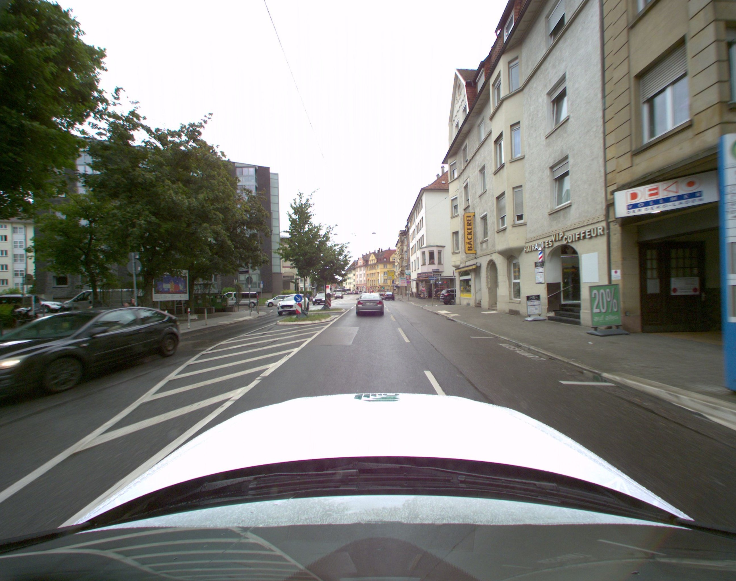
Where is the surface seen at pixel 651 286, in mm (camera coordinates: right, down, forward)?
(8514, -88, 8416)

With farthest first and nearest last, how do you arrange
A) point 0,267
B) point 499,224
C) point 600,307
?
point 0,267
point 499,224
point 600,307

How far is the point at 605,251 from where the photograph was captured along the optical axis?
9.03 meters

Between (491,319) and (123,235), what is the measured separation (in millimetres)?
17910

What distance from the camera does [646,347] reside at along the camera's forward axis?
6604 millimetres

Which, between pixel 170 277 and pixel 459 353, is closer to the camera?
pixel 459 353

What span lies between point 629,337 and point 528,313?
465 cm

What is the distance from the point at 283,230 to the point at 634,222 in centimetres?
1418

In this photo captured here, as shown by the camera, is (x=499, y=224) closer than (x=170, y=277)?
Yes

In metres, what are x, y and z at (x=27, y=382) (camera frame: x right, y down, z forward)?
(-5.67, 1.52, 4.52)

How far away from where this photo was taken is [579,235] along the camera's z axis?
10.0m

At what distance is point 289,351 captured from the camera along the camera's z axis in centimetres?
730

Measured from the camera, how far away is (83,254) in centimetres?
2029

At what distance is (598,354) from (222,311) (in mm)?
26755

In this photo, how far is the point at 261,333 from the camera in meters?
10.9

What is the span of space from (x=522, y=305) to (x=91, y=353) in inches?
621

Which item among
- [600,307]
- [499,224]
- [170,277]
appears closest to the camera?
[600,307]

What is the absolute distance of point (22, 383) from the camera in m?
4.48

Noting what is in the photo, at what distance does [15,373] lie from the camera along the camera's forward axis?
4.51m

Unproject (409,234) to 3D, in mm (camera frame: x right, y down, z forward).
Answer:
(7705, -11222, 57611)

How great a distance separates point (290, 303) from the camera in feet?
69.1

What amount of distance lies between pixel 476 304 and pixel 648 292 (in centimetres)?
1251

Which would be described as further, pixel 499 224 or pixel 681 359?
pixel 499 224
